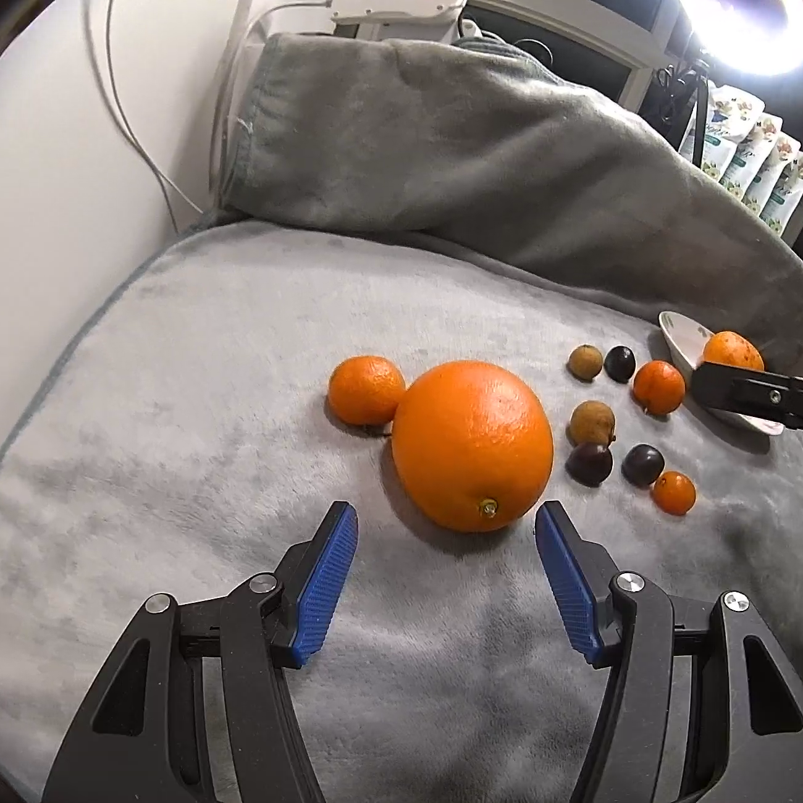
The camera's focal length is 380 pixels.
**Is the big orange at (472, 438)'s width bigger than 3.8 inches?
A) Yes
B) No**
B

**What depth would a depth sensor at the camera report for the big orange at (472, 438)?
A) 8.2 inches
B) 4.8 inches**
B

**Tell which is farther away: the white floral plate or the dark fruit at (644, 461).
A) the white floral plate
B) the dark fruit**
A

